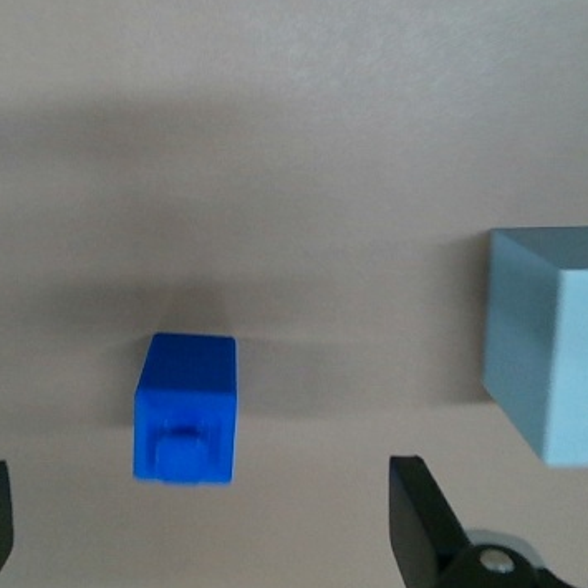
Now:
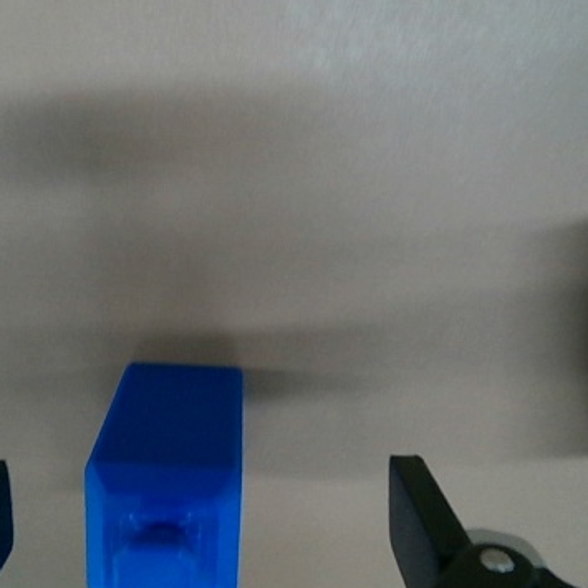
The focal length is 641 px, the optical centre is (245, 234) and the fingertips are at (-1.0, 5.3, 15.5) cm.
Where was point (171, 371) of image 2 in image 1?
[185, 338]
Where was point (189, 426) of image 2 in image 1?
[200, 369]
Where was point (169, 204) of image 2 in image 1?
[168, 195]
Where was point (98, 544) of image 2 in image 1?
[143, 439]
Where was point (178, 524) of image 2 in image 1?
[195, 427]
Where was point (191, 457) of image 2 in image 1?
[203, 386]
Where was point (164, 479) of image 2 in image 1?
[186, 398]
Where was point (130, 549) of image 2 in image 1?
[167, 437]
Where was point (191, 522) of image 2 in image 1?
[204, 426]
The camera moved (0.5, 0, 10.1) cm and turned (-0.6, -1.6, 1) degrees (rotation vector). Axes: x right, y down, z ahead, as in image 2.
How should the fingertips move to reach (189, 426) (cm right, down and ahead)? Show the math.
Same point in image 1: (200, 369)
Lens distortion: small
With the camera's turn undone = (200, 369) rotated by (0.6, 1.6, -1) degrees = (220, 362)
Disparity in y = 362 - 426 = -64 px
Pixels from centre = 362 - 234 = 128 px
Depth = (focal length * move down - pixels from centre * move ahead) / disparity = (641 * 0 - 128 * 10.1) / (-64) = (0 - 1292.8) / (-64) = -1292.8 / (-64) = 20.2 cm
Right of the camera = (x - centre x) * depth / focal length = (189 - 245) * 20.2 / 641 = -1.8 cm
Down from the camera = (y - centre y) * depth / focal length = (426 - 234) * 20.2 / 641 = 6.1 cm
Offset = (right, down, depth) - fingertips = (-1.8, 6.1, 20.2) - (-1.0, 5.3, 15.5) = (-0.8, 0.8, 4.7) cm
Between the fingers? no
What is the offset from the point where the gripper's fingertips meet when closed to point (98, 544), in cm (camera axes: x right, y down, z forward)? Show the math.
Same point in image 1: (143, 439)
Lens distortion: small
With the camera's turn undone = (143, 439) rotated by (0.6, 1.6, -1) degrees = (165, 432)
Disparity in y = 432 - 544 = -112 px
Pixels from centre = 432 - 234 = 198 px
Depth = (focal length * move down - pixels from centre * move ahead) / disparity = (641 * 0 - 198 * 10.1) / (-112) = (0 - 1999.8) / (-112) = -1999.8 / (-112) = 17.9 cm
Right of the camera = (x - centre x) * depth / focal length = (98 - 245) * 17.9 / 641 = -4.1 cm
Down from the camera = (y - centre y) * depth / focal length = (544 - 234) * 17.9 / 641 = 8.7 cm
Offset = (right, down, depth) - fingertips = (-4.1, 8.7, 17.9) - (-1.0, 5.3, 15.5) = (-3.1, 3.4, 2.4) cm
Between the fingers? no
